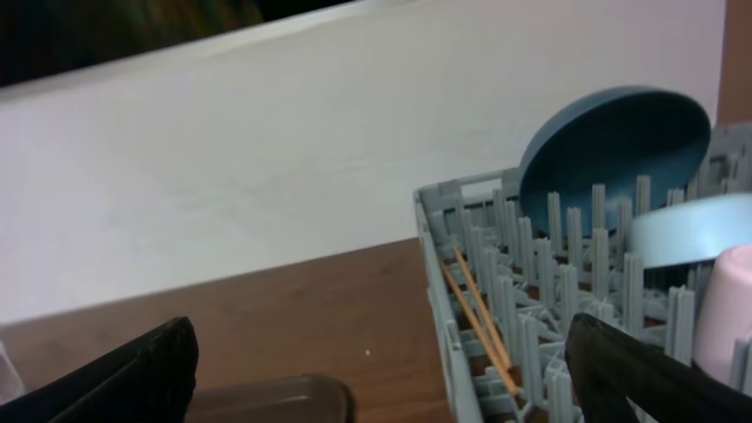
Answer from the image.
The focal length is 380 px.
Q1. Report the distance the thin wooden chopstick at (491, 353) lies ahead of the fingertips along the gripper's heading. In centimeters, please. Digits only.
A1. 18.5

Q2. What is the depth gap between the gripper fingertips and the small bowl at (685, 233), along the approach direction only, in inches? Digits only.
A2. 8.1

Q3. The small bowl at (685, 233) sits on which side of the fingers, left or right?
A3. right

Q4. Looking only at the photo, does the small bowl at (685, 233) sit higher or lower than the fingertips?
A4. higher

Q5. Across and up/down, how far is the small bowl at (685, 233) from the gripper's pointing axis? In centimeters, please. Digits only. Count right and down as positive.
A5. (25.6, 7.5)

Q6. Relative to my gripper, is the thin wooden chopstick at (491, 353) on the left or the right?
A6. right

